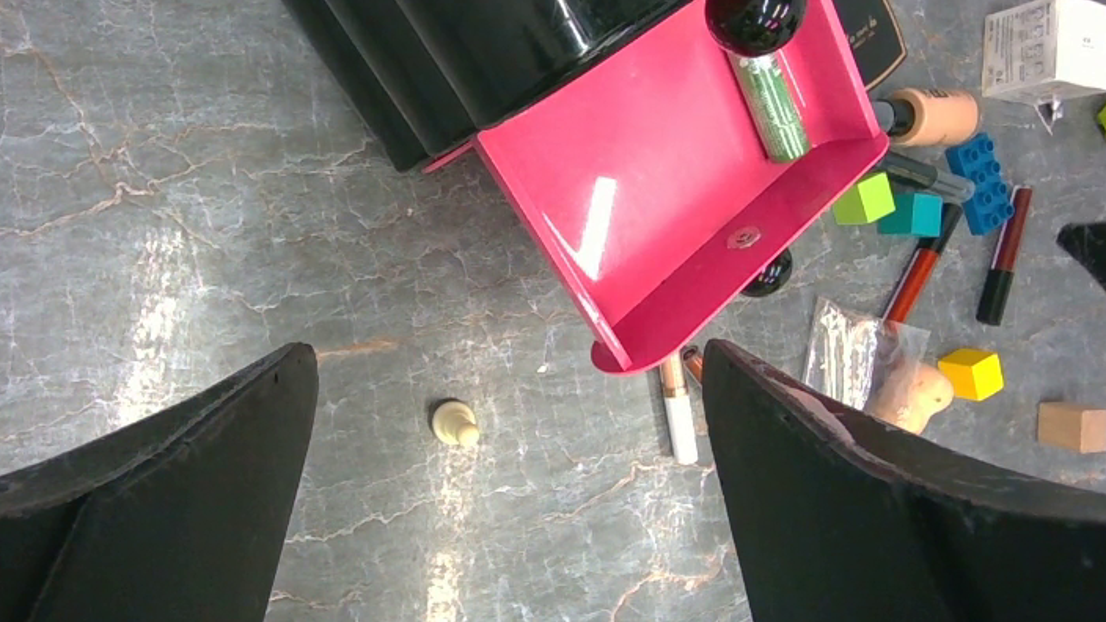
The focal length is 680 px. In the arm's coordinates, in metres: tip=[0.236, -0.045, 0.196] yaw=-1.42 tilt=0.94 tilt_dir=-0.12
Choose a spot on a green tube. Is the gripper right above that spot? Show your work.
Green tube: at (780, 126)
Spot straight below the gripper: (374, 313)
Error right in the picture ≈ 0.173 m
Error up in the picture ≈ 0.085 m
Picture right, in the arm's axes = (cos(yaw), sin(yaw)) = (cos(-1.42), sin(-1.42)) = (0.150, -0.989)
Picture up, in the arm's axes = (-sin(yaw), cos(yaw)) = (0.989, 0.150)
Move = error right * picture right + error up * picture up = 0.173 * (0.150, -0.989) + 0.085 * (0.989, 0.150) = (0.110, -0.158) m
Goal = tip + move = (0.236, -0.045) + (0.110, -0.158) = (0.346, -0.203) m
Length of the move = sqrt(0.110^2 + (-0.158)^2) = 0.193 m
Lined up (within 0.02 m)? 0.193 >= 0.02, so no
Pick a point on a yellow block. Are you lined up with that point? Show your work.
Yellow block: at (973, 369)
Spot straight below the gripper: (374, 313)
Error right in the picture ≈ 0.379 m
Error up in the picture ≈ -0.047 m
Picture right, in the arm's axes = (cos(yaw), sin(yaw)) = (cos(-1.42), sin(-1.42)) = (0.150, -0.989)
Picture up, in the arm's axes = (-sin(yaw), cos(yaw)) = (0.989, 0.150)
Move = error right * picture right + error up * picture up = 0.379 * (0.150, -0.989) + (-0.047) * (0.989, 0.150) = (0.010, -0.382) m
Goal = tip + move = (0.236, -0.045) + (0.010, -0.382) = (0.246, -0.427) m
Length of the move = sqrt(0.010^2 + (-0.382)^2) = 0.382 m
Lined up (within 0.02 m)? 0.382 >= 0.02, so no
